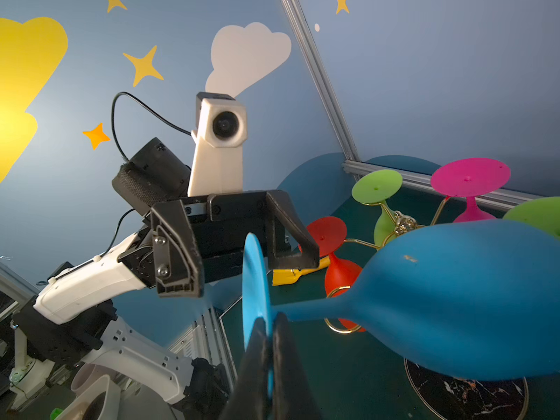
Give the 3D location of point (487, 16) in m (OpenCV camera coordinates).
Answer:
(0.338, -0.296, 0.387)

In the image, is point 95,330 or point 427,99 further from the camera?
point 427,99

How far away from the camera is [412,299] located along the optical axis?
0.377 ft

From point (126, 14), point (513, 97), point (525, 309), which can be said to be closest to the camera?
point (525, 309)

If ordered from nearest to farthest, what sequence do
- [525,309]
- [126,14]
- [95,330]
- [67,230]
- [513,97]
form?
1. [525,309]
2. [95,330]
3. [513,97]
4. [126,14]
5. [67,230]

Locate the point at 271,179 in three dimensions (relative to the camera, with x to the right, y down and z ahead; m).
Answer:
(-0.033, -0.106, 0.824)

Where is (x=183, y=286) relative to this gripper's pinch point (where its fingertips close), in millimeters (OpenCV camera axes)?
(-58, 4, 60)

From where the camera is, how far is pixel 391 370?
0.477 m

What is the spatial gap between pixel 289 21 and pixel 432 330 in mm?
837

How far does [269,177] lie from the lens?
2.691 ft

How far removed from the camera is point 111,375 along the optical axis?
763 millimetres

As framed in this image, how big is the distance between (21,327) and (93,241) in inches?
13.00

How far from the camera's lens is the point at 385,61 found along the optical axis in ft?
1.887

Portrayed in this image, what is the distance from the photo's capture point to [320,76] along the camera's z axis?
0.771 meters

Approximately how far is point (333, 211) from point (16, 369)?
58.30 inches

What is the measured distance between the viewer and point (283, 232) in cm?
22.0

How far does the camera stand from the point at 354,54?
63.0cm

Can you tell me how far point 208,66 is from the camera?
0.637 m

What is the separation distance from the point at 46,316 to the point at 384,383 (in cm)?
57.6

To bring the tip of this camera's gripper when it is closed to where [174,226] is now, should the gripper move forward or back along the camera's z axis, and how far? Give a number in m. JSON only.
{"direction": "forward", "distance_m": 0.051}

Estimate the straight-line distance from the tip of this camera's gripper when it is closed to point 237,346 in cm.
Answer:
67.8

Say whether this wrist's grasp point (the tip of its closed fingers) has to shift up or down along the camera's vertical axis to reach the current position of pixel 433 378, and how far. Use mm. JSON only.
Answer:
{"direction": "down", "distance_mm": 216}

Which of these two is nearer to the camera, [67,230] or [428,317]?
[428,317]

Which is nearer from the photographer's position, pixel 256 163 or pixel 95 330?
pixel 95 330

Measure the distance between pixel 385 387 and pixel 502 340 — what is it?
0.449 meters

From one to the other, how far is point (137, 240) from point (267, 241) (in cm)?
19.7

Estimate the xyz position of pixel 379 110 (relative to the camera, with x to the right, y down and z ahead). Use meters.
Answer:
(0.289, -0.273, 0.693)
